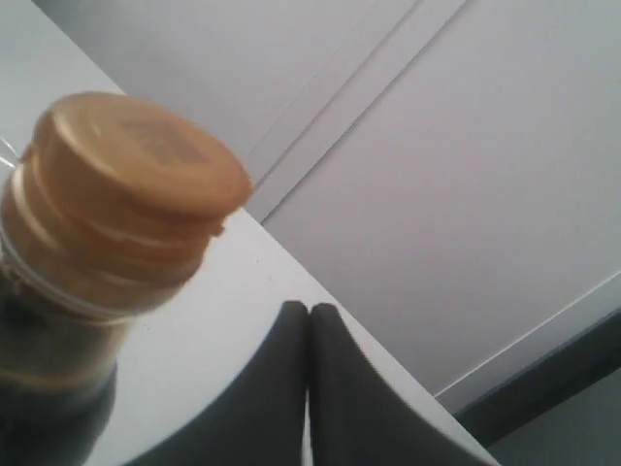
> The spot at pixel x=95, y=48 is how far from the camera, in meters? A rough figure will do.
~1.09 m
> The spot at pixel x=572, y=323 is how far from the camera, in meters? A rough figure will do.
~0.95 m
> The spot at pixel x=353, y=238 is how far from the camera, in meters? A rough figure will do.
~1.04 m
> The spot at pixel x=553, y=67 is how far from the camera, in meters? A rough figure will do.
~0.86 m
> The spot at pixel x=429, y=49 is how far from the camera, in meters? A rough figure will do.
~0.90 m
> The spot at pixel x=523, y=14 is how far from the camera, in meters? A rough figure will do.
~0.85 m
